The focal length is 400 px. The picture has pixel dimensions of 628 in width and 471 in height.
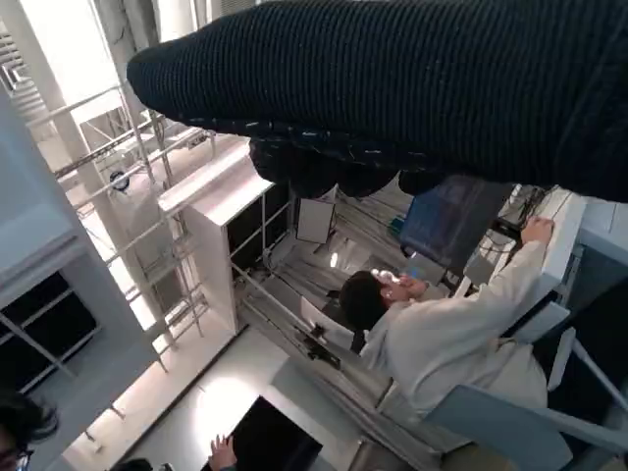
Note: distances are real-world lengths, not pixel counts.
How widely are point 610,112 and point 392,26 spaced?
0.033 metres

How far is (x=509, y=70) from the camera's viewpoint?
0.055 m

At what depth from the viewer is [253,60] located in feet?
0.237

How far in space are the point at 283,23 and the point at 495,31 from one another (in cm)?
3.5

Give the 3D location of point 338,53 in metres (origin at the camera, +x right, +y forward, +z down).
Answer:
(0.004, 0.065, -0.030)

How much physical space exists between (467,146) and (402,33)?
0.80 inches

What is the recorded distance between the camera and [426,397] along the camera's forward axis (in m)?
1.096

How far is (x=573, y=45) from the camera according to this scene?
1.99 inches

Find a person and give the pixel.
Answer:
(443,333)

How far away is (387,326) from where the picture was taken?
1.180m

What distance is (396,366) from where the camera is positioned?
1.142m

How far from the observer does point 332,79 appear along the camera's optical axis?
66mm

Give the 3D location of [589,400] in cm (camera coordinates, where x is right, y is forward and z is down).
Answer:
(75.1, 106.9, 45.4)

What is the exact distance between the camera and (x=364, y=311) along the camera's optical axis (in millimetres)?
1278

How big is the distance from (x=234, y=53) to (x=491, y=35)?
44 millimetres
